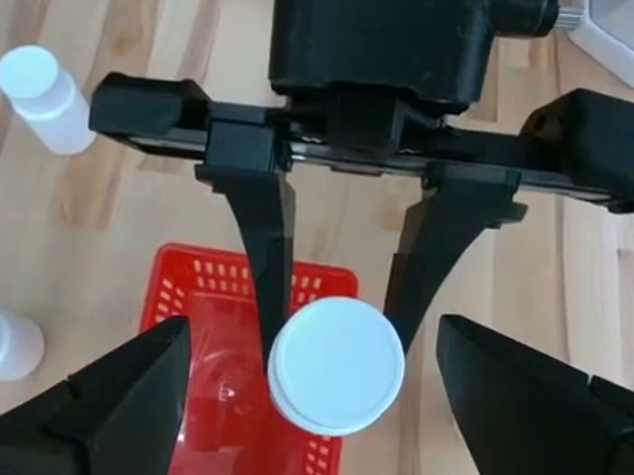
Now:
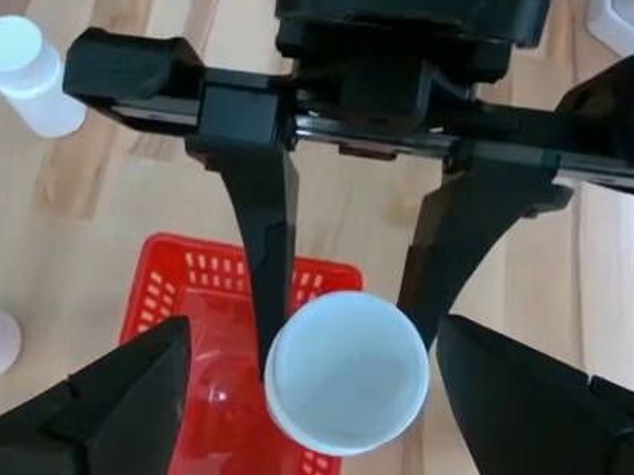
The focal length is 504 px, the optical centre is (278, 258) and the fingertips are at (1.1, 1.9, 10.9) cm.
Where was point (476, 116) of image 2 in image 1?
[447, 140]
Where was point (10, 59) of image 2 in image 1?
[28, 86]
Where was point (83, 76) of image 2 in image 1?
[107, 116]
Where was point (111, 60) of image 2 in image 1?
[130, 103]
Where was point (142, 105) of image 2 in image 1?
[156, 137]
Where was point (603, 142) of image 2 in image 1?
[555, 163]
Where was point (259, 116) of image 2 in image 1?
[258, 147]
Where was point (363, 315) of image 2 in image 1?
[351, 320]
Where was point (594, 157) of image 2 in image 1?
[551, 174]
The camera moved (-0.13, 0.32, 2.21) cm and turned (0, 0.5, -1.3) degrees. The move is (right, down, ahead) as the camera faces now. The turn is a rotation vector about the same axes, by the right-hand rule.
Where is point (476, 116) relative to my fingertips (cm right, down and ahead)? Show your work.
Same point in image 1: (447, 140)
Lens distortion: small
With the camera's turn undone = (447, 140) rotated by (0, -0.5, 1.3) degrees = (445, 144)
Shift in x = 445 − 476 = -31 px
Pixels from centre = 445 − 278 = 167 px
Depth = (focal length × move right − pixels from centre × move ahead) ÷ shift = (504 × (-0.13) − 167 × 2.21) ÷ (-31) = (-65.52 − 369.07) ÷ (-31) = -434.59 ÷ (-31) = 14.0 cm
Right of the camera = (x − centre x) × depth ÷ focal length = (476 − 278) × 14.0 ÷ 504 = 5.5 cm
Down from the camera = (y − centre y) × depth ÷ focal length = (116 − 258) × 14.0 ÷ 504 = -3.9 cm
From the fingertips = (right, down, depth) − fingertips = (5.5, -3.9, 14.0) − (1.1, 1.9, 10.9) = (4.4, -5.8, 3.1) cm
Between the fingers? no
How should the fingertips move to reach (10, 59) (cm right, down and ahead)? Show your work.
Same point in image 1: (28, 86)
Lens distortion: small
With the camera's turn undone = (28, 86) rotated by (0, -0.5, 1.3) degrees = (26, 80)
Shift in y = 80 − 59 = 21 px
Pixels from centre = 80 − 258 = -178 px
Depth = (focal length × move down − pixels from centre × move ahead) ÷ shift = (504 × 0.32 − (-178) × 2.21) ÷ 21 = (161.28 − (-393.38)) ÷ 21 = 554.66 ÷ 21 = 26.4 cm
Right of the camera ≈ -14.2 cm
Down from the camera ≈ -10.6 cm
From the fingertips = (right, down, depth) − fingertips = (-14.2, -10.6, 26.4) − (1.1, 1.9, 10.9) = (-15.3, -12.5, 15.5) cm
Between the fingers? no
